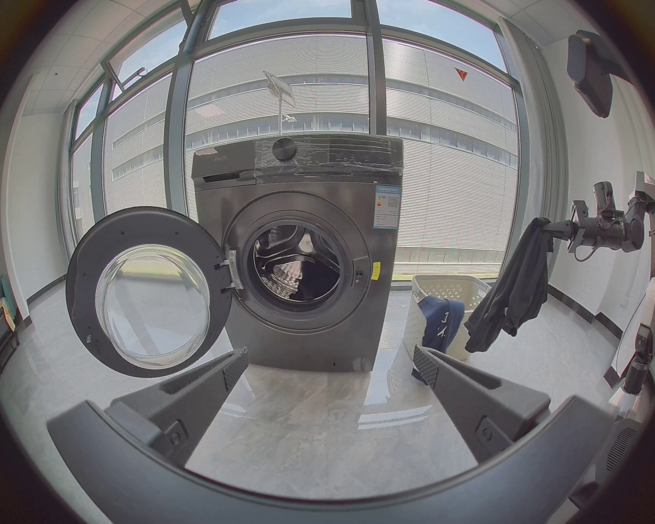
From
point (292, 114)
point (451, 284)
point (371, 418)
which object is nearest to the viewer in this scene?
point (371, 418)

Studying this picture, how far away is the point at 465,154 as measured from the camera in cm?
100.8

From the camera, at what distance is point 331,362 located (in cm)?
63.8

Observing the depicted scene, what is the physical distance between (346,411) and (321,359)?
8.58 inches

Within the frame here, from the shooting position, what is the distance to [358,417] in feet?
1.605

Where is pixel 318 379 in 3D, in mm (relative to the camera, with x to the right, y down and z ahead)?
(-35, 482, 646)

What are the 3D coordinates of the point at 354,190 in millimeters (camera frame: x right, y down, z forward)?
(67, -177, 418)

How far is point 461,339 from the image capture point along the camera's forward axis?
0.604m

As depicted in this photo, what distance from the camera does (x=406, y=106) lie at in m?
0.894

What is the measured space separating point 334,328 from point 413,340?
403 millimetres

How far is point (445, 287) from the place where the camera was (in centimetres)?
77.8

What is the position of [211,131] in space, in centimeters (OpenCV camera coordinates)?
(-86.2, -97.6, 98.6)

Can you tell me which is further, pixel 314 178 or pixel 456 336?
pixel 456 336

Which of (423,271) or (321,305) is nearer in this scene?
(321,305)

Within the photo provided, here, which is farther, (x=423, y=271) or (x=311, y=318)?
(x=423, y=271)

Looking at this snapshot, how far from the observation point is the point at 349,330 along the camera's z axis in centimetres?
57.2

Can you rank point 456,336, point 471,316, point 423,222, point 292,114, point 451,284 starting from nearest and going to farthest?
point 471,316, point 456,336, point 451,284, point 292,114, point 423,222

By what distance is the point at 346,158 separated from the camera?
38.6cm

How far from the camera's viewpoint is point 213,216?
1.503 feet

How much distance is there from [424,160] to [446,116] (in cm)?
41.5

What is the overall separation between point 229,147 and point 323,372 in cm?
85.9

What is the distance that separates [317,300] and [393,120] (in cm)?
123.0

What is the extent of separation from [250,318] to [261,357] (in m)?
0.212
